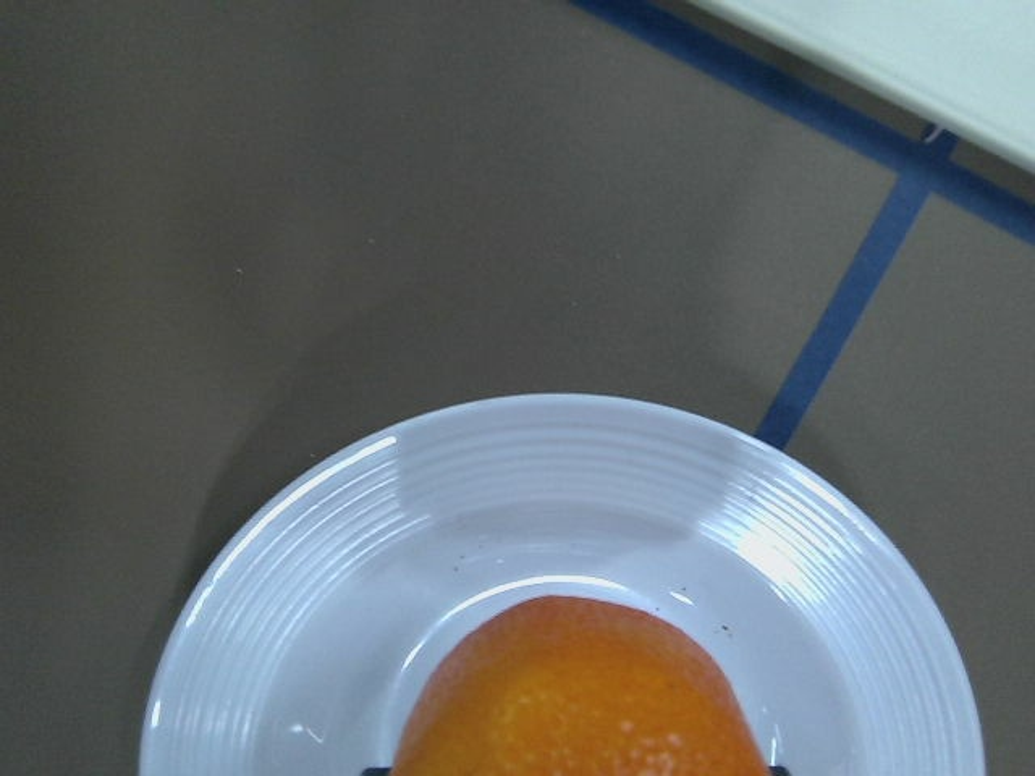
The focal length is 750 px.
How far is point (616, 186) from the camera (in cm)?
21.0
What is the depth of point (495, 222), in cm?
21.2
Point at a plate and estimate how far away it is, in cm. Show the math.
Position in the image: (469, 510)
Edges: (198, 585), (922, 585)
Span in the image = 922 - 198 = 724 px
Physical span ≈ 19.4 cm
Distance = focal length * physical span / span in the image = 750 * 19.4 / 724 = 20.1 cm
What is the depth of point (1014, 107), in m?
0.20
